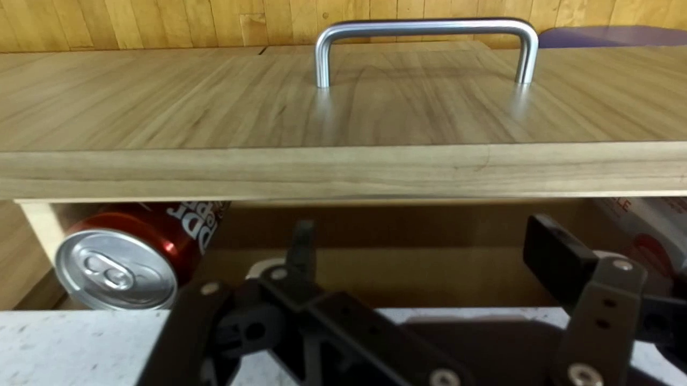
[request] Between point (203, 95) and point (273, 347), which is further from where the shot was taken?
[reply] point (203, 95)
[request] Let me know the depth of the handle near (424, 26). (Unit: centimeters) Leave out the unit.
[reply] 18.3
[request] Which object, point (520, 91) or point (496, 357), has more distance to the camera?
[reply] point (520, 91)
[request] Could you estimate how far point (248, 189) is from the camera in centimeters? Leave out the unit.
[reply] 14.5
[request] Say the depth of point (650, 340). (Unit: centimeters) Leave out the unit.
[reply] 11.6
[request] If I'm looking through this camera, how far away is point (514, 315) in centimeters? Leave out the unit.
[reply] 16.0
